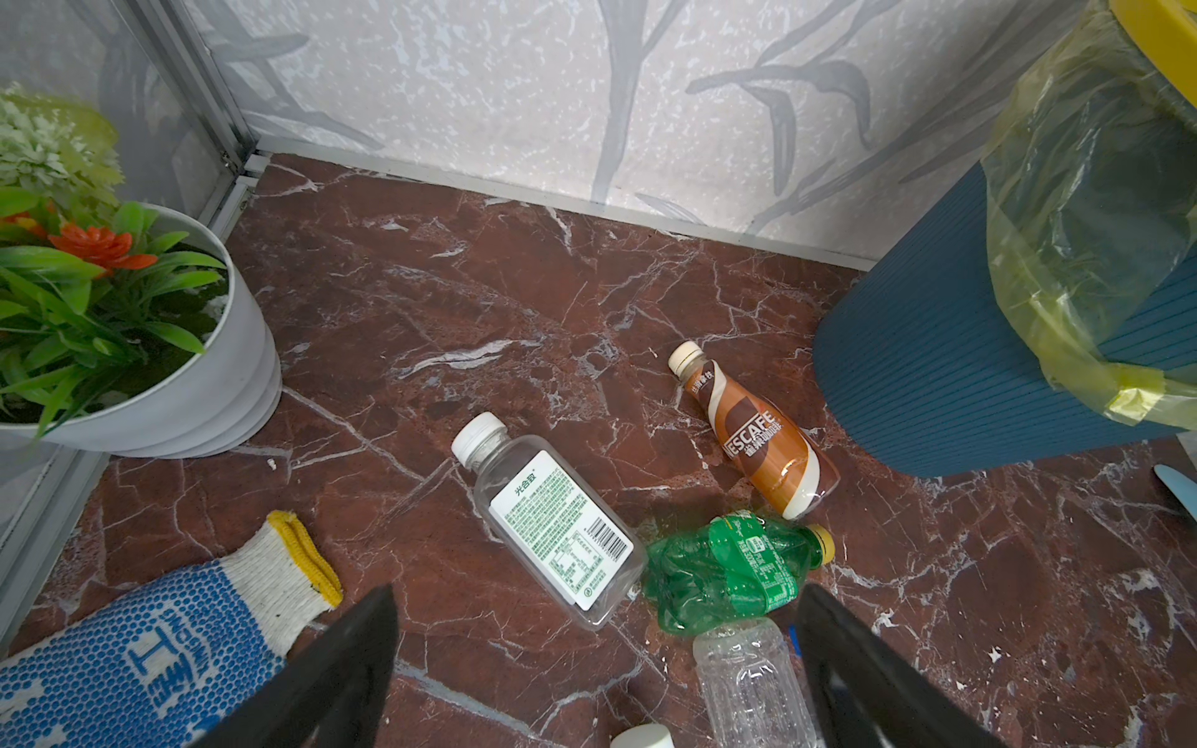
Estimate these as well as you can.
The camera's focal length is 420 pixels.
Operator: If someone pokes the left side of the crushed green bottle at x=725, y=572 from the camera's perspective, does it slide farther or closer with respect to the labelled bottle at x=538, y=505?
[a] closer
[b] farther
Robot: b
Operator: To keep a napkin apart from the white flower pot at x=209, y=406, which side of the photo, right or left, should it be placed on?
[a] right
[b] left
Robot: a
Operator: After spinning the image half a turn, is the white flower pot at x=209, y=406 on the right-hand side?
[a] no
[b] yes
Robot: b
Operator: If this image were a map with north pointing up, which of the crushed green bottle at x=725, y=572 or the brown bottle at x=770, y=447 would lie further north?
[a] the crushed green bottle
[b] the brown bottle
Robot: b
